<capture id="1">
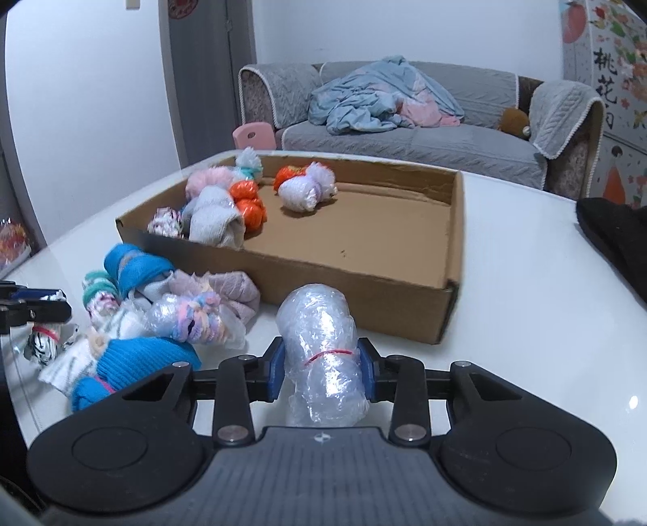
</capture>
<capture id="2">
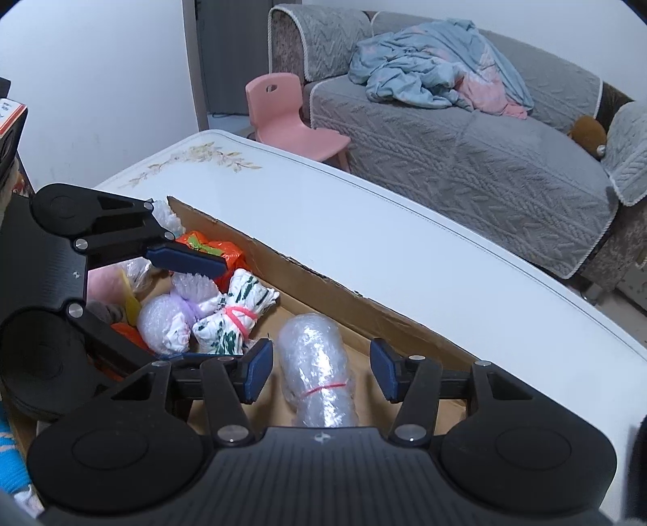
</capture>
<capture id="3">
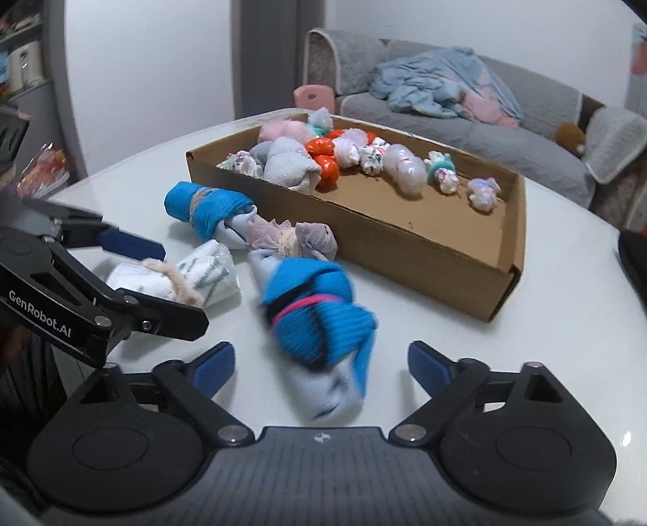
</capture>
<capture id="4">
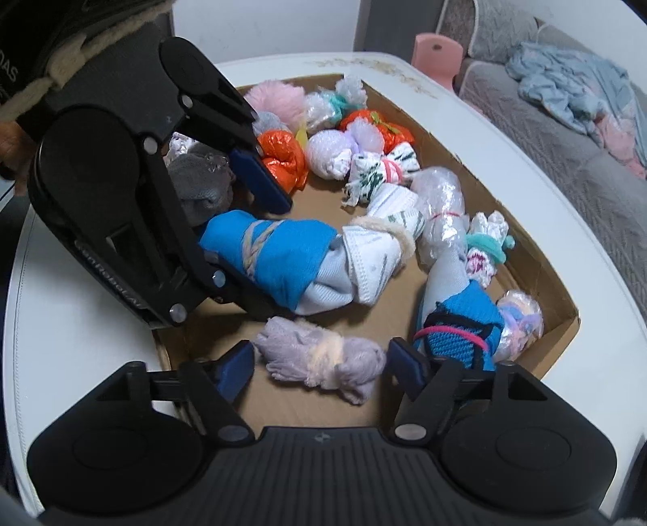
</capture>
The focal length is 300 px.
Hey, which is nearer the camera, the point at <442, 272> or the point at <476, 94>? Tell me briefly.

It's the point at <442, 272>.

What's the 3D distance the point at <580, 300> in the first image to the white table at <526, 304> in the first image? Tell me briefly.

Roughly 6.1 cm.

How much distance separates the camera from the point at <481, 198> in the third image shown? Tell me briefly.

About 26.0 cm.

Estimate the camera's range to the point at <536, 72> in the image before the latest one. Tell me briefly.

90.1 cm.

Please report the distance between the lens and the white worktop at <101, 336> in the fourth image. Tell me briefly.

15.3 cm from the camera.

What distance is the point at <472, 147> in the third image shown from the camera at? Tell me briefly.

I'd say 86.6 cm.

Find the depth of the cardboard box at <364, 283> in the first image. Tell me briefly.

15.4 cm, roughly.

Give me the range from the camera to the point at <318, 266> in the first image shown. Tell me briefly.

Maybe 15.8 cm.

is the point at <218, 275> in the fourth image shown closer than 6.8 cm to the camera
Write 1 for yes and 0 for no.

0

